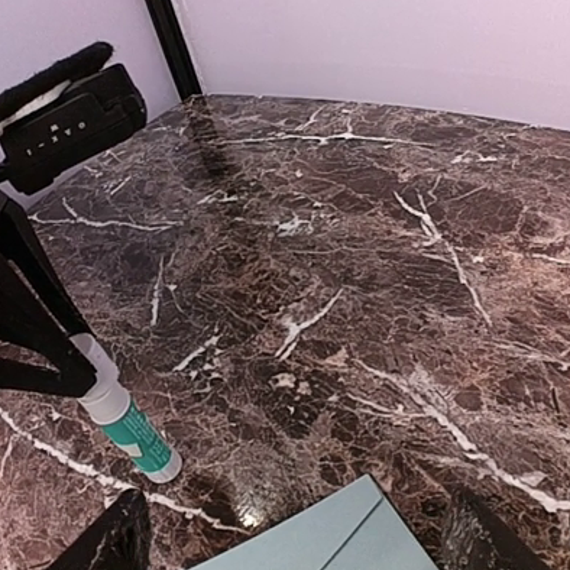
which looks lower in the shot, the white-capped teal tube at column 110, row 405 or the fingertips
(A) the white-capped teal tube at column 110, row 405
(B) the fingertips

B

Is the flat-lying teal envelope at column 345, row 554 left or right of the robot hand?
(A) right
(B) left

A

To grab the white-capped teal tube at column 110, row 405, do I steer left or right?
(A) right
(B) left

B

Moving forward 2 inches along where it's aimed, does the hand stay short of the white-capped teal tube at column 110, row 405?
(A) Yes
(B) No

A

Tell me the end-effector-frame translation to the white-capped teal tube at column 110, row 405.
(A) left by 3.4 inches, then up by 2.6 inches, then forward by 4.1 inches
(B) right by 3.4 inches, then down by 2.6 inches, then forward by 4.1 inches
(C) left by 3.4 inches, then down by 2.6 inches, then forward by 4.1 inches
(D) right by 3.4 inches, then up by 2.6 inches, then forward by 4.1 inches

C

